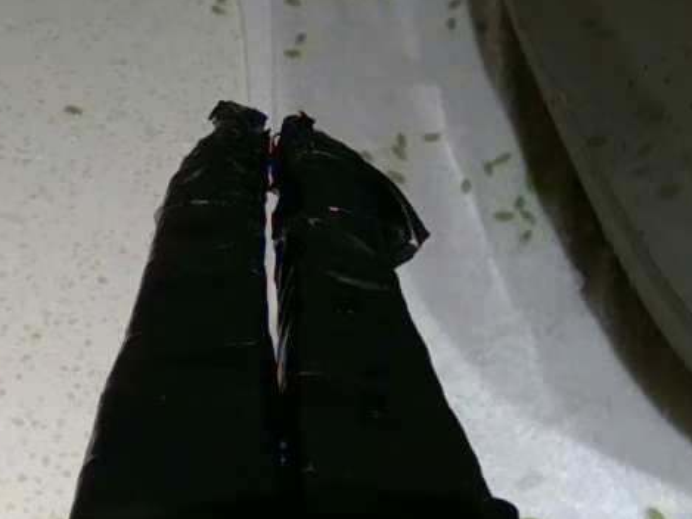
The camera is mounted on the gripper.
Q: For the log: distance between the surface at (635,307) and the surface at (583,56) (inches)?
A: 3.9 in
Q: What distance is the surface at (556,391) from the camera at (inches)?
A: 14.2 in
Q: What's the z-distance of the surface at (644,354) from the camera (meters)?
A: 0.377 m
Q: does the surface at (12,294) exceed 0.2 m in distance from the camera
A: yep
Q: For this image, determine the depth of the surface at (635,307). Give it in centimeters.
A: 39.0 cm
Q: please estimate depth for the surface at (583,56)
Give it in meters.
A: 0.357 m
